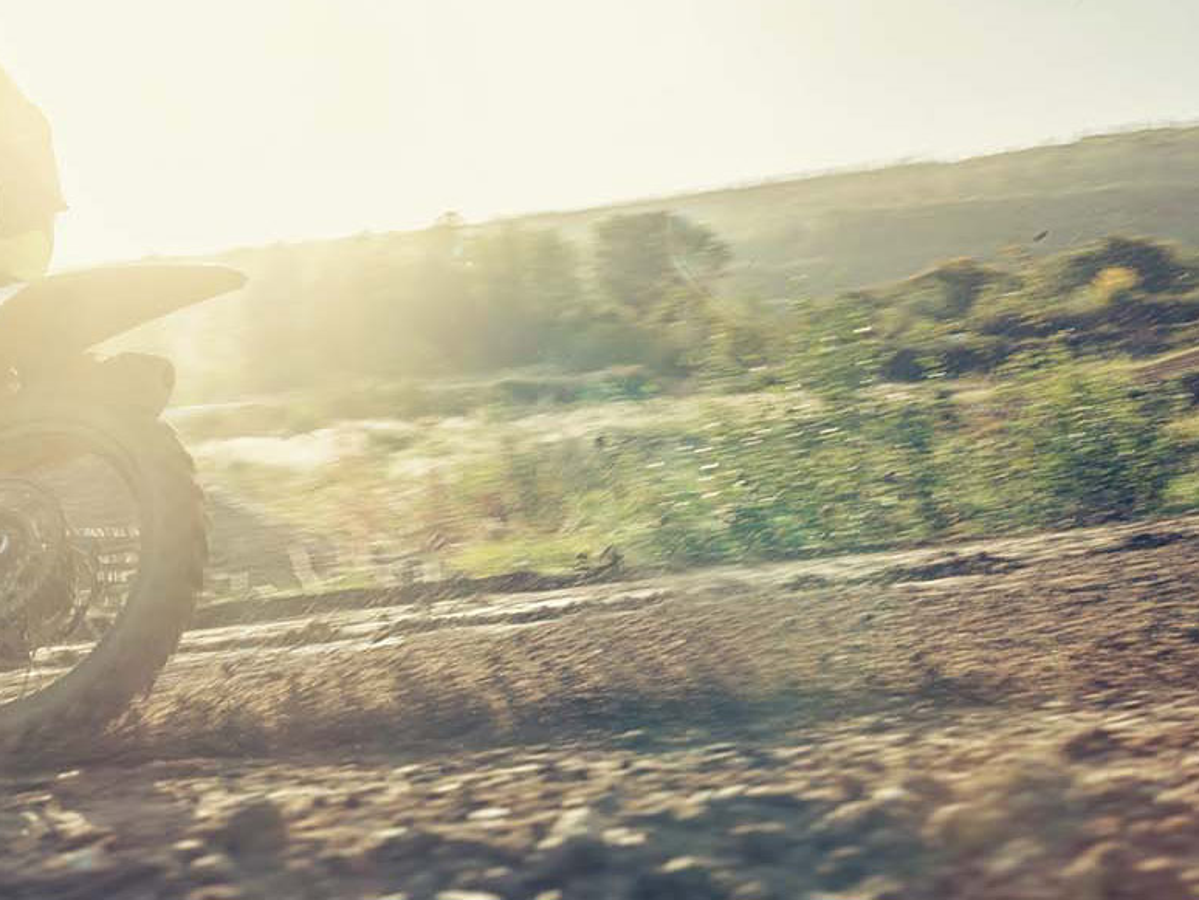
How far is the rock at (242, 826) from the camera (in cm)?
243.0
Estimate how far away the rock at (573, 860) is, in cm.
212.5
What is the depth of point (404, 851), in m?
2.256
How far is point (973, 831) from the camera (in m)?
2.014
